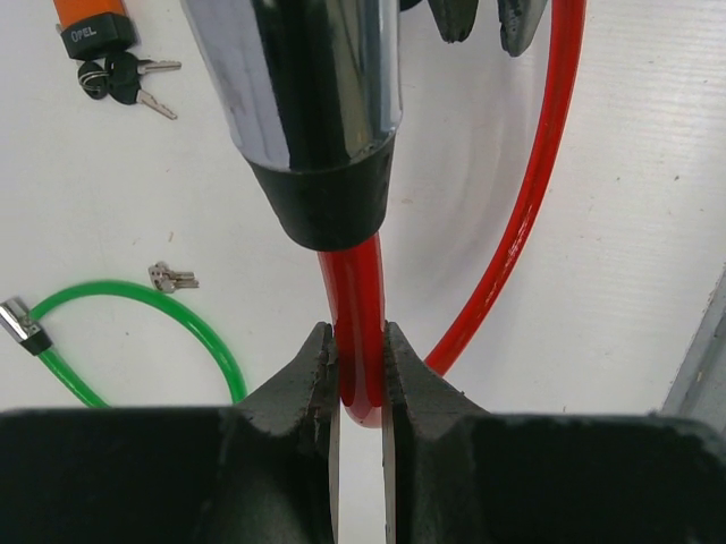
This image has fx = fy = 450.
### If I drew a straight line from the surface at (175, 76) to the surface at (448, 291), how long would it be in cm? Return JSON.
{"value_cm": 23.7}

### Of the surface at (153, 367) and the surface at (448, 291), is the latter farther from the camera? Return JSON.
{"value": false}

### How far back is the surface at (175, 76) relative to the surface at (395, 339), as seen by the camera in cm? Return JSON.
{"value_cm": 17.9}

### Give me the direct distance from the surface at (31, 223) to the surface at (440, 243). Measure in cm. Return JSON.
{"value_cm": 35.6}

